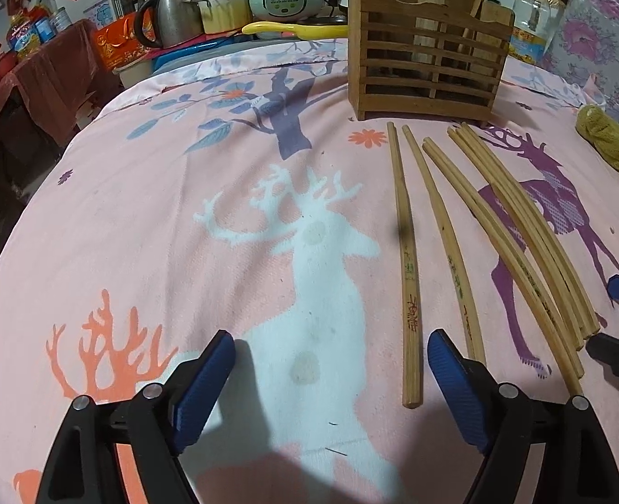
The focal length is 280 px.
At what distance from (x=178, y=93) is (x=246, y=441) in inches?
15.50

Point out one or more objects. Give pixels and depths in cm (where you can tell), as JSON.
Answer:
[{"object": "kettle", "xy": [171, 16]}, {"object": "yellow spoon", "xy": [295, 29], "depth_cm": 46.4}, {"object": "pink deer-print cloth", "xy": [193, 221], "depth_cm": 16.1}, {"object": "slatted wooden holder", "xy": [427, 80], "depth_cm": 19.9}]

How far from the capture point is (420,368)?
0.106 m

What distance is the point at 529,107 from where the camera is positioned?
0.268 meters

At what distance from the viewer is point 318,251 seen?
14.4 cm

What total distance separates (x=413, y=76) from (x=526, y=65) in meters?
0.494

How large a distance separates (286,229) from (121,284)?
0.104 metres

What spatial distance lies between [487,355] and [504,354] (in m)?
0.011

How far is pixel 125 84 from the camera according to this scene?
127.2 cm

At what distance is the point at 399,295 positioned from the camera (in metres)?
0.127

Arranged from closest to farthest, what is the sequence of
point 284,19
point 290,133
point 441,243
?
point 441,243 → point 290,133 → point 284,19

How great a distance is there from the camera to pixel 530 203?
0.512 feet

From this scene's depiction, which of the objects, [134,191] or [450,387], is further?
[134,191]

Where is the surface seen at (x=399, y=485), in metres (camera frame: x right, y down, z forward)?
(0.033, 0.091, 0.077)

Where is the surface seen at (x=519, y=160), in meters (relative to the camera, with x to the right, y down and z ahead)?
(0.187, -0.085, 0.192)

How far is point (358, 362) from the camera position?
0.110 meters

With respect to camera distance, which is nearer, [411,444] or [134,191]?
[411,444]

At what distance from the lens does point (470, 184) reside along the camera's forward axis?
0.550 feet
